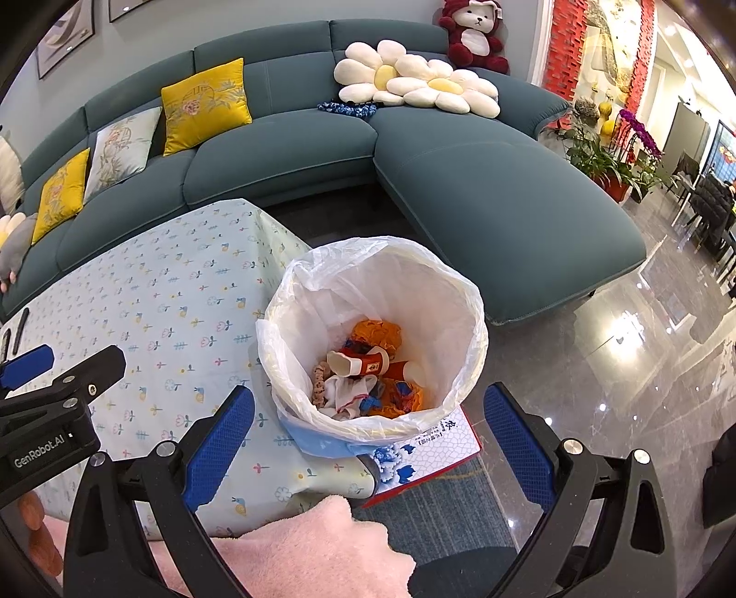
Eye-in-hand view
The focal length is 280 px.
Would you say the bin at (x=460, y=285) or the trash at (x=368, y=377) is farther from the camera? the trash
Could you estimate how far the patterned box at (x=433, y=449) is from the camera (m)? approx. 0.463 m
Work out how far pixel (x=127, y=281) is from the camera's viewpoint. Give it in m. approx. 0.392 m
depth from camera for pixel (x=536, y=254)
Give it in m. approx. 0.493 m
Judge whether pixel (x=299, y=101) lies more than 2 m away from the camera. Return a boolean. false
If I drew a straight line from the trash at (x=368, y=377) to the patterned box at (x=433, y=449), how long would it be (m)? approx. 0.185 m
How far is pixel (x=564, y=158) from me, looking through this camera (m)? approx. 1.203 m
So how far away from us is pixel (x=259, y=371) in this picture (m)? approx. 0.301 m
